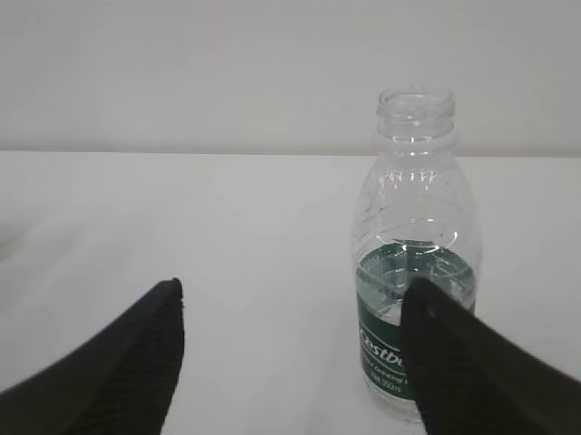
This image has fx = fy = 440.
Seen from the camera, of the bottle at 414,227 and the spot at pixel 372,419 the further one is the spot at pixel 372,419.
Seen from the camera, the spot at pixel 259,52 lies at a depth of 48.3 cm.
Of the pair the spot at pixel 445,270 and the spot at pixel 160,256, the one farther out is the spot at pixel 160,256.
Of the spot at pixel 527,160 and the spot at pixel 238,279, nearest the camera position is the spot at pixel 238,279.
The distance from the camera to the spot at pixel 146,194 is 50.2 cm.
